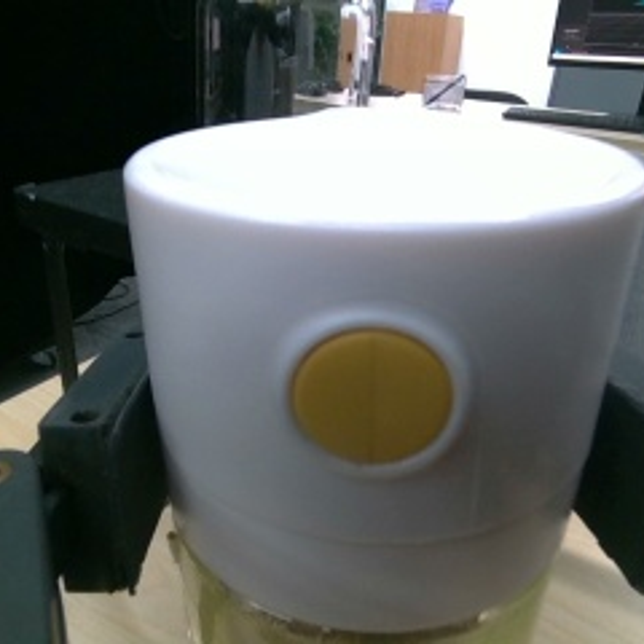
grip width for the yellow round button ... 0.015 meters
